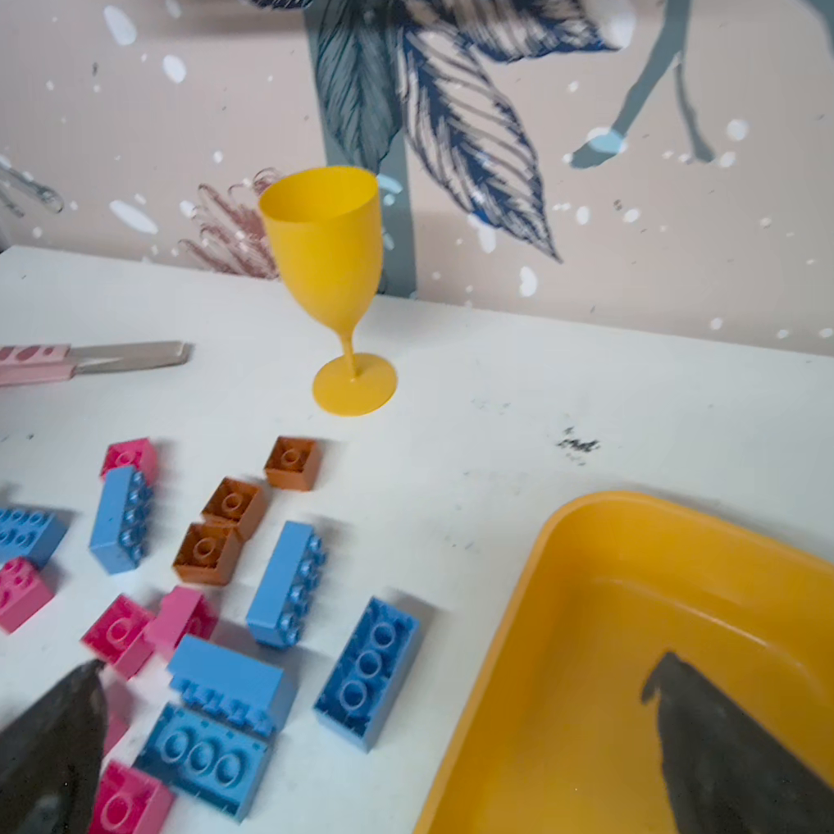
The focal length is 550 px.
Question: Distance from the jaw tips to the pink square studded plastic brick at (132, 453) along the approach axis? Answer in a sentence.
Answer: The axial distance from the jaws to the pink square studded plastic brick at (132, 453) is 30.1 cm.

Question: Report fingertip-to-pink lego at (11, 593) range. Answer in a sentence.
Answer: The pink lego at (11, 593) lies roughly 36.6 cm from the fingertips.

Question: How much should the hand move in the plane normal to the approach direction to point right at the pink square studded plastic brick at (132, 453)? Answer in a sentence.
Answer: In the tool frame, pointing the fingers straight at the pink square studded plastic brick at (132, 453) calls for a shift of 19.3 cm left and 15.9 cm down.

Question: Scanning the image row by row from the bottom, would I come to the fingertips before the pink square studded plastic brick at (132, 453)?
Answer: Yes.

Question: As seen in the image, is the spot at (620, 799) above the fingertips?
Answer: No.

